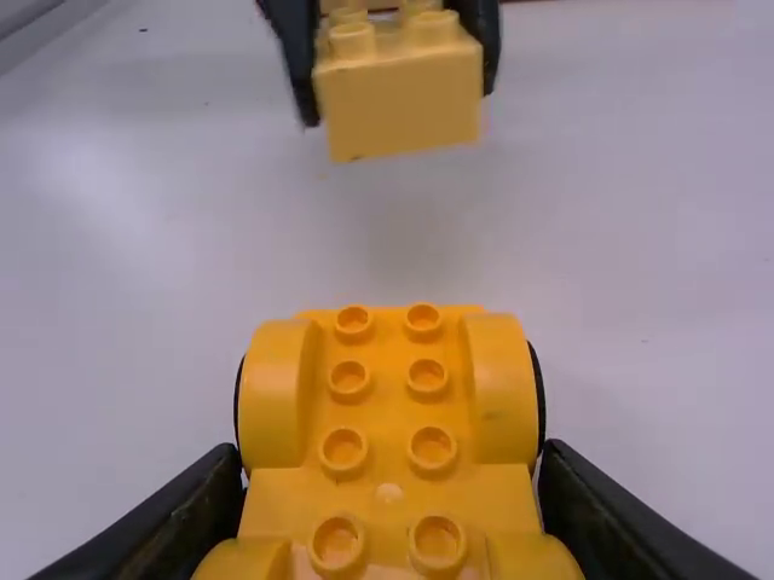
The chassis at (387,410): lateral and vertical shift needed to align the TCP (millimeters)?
Left: 1 millimeter / up: 13 millimeters.
